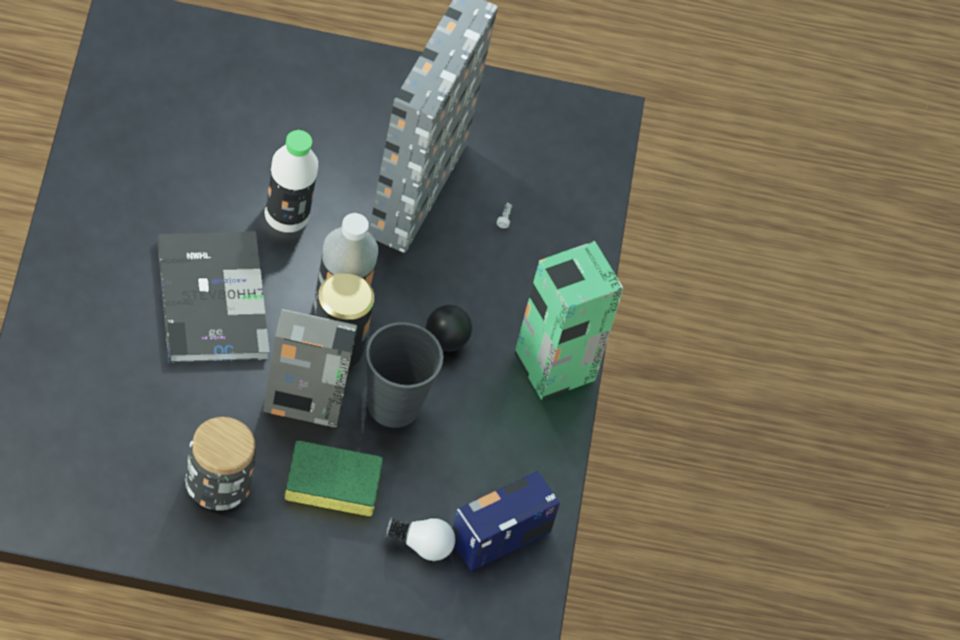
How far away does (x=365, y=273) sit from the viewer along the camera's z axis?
4203 millimetres

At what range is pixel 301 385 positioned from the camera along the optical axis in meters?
4.14

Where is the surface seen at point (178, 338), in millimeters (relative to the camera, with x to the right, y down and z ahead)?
(-363, 22, 4226)

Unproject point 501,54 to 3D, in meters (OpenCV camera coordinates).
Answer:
(0.034, -0.418, 5.527)

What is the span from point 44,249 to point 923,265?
1658mm

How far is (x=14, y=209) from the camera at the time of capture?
5.24 metres

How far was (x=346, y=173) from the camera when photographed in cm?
441.3

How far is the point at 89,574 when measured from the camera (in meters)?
4.07

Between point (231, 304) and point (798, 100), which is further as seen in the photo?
point (798, 100)

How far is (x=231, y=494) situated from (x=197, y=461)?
6.2 centimetres

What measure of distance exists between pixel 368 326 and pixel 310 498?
0.746 ft

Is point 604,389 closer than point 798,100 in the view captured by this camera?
Yes

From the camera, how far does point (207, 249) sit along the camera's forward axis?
14.112 feet

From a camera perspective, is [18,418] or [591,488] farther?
[591,488]

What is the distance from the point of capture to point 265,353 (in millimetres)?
4239

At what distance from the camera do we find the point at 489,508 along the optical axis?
4093 mm

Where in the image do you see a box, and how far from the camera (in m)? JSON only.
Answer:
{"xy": [309, 368], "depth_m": 4.110}

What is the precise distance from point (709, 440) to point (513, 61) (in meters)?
0.73
